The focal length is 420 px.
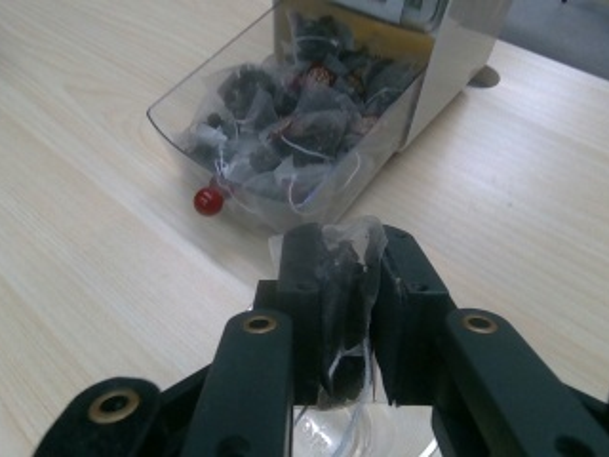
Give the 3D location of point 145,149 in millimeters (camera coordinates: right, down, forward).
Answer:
(-122, -60, 316)

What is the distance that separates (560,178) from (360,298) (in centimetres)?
29.7

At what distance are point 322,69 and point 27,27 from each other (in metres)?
0.34

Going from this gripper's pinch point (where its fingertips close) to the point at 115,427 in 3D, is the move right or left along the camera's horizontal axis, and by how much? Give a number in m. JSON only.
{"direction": "left", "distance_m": 0.033}

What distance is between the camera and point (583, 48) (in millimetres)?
1759

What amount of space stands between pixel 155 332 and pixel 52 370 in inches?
2.12

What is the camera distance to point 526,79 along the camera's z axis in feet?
1.31

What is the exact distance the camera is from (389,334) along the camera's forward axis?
83 millimetres

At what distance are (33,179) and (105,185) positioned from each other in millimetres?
53

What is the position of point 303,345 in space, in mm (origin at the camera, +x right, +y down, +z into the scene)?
(0, 22, 78)

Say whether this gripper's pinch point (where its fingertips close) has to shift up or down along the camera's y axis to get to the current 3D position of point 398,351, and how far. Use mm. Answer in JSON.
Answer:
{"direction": "down", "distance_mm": 17}

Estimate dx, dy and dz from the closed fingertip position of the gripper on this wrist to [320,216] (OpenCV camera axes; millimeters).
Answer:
(0, -14, 126)

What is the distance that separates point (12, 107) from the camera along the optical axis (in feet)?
1.12

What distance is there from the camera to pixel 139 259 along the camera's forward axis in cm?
25.7

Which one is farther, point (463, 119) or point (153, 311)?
point (463, 119)

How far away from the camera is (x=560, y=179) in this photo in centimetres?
31.6

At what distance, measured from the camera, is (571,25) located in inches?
73.58

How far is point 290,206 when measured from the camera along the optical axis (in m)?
0.22

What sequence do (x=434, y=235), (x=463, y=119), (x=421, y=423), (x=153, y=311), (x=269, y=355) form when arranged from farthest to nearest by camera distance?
(x=463, y=119), (x=434, y=235), (x=153, y=311), (x=421, y=423), (x=269, y=355)

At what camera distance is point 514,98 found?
0.38m

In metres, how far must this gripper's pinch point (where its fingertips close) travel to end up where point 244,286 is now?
0.15

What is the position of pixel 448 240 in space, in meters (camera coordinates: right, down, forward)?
(0.096, 0.008, 0.276)

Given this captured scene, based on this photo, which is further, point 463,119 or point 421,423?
point 463,119

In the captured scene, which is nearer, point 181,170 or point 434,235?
point 434,235

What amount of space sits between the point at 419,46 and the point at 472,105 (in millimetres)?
144

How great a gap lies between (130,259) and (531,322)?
0.25m

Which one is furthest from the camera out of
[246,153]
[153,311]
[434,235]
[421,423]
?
[434,235]
